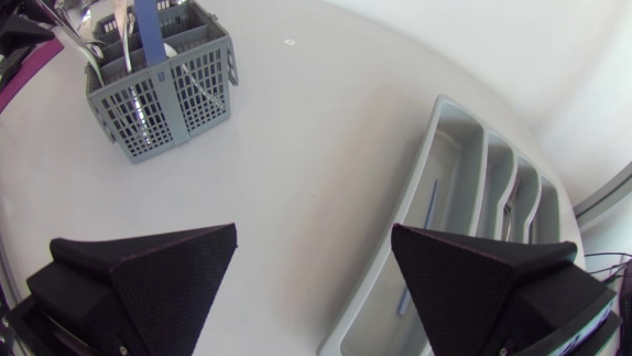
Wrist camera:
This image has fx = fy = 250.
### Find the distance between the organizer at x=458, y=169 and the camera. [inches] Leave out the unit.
12.4

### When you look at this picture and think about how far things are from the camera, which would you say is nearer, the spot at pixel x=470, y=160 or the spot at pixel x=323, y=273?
spot at pixel x=323, y=273

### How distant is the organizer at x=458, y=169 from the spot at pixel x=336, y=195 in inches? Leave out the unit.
7.4

